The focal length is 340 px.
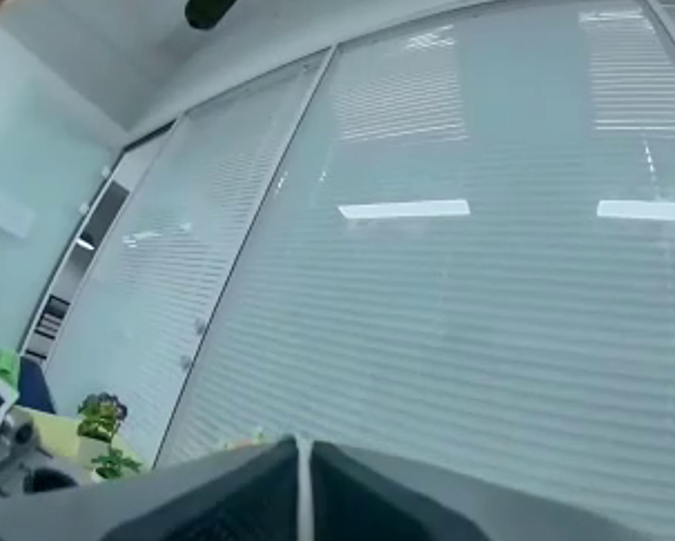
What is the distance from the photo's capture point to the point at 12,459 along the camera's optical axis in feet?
0.528

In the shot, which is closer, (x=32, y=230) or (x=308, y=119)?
(x=308, y=119)

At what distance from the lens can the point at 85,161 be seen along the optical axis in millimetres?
2060

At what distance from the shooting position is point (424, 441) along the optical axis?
470 millimetres

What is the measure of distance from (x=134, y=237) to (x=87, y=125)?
5.135 feet

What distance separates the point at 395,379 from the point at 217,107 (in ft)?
5.330

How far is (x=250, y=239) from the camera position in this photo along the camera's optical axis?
35.24 inches

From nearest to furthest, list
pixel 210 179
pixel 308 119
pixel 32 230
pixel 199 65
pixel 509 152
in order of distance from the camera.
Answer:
pixel 509 152 < pixel 308 119 < pixel 210 179 < pixel 32 230 < pixel 199 65

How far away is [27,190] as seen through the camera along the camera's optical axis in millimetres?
1716

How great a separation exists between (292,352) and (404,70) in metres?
0.872

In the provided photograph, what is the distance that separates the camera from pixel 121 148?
2275 mm

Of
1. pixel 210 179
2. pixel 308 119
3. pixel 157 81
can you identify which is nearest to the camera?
pixel 308 119

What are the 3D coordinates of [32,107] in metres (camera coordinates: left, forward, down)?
(2.120, 1.681, -1.177)

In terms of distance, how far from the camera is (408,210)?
27.00 inches

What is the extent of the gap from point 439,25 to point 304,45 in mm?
653

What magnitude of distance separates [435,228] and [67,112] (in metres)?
2.751

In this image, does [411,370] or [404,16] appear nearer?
[411,370]

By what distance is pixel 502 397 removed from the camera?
450mm

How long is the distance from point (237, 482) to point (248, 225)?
89.9cm

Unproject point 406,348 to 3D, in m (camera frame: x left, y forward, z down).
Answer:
(-0.117, 0.555, 0.131)

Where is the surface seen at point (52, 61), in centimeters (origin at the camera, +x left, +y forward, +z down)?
(207.8, 174.7, -159.4)

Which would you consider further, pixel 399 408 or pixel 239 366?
pixel 239 366

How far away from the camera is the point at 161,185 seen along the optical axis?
1.442 m
